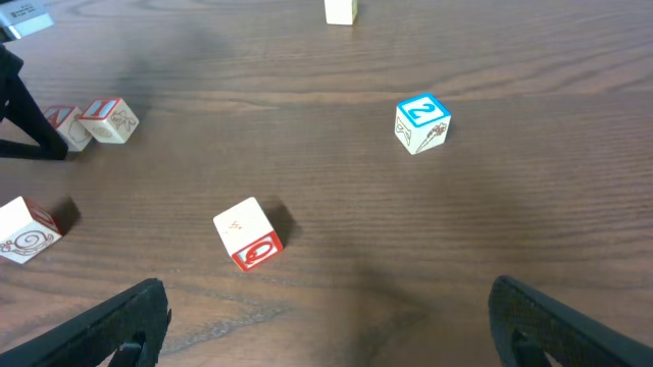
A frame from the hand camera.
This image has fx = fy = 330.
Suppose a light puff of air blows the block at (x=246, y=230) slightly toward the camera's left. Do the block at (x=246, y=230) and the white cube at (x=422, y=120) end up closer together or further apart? further apart
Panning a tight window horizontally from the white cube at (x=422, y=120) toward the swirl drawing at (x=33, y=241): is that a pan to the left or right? left
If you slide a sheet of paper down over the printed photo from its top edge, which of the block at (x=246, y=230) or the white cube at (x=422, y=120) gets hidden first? the white cube
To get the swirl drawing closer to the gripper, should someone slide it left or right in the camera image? right
